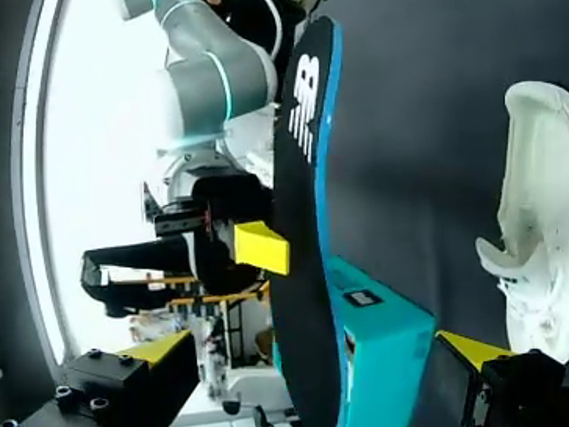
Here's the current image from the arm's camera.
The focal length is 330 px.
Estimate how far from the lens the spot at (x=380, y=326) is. 17.1 inches
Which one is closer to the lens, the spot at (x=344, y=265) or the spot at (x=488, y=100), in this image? The spot at (x=488, y=100)
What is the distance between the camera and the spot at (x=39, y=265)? 95.5 inches
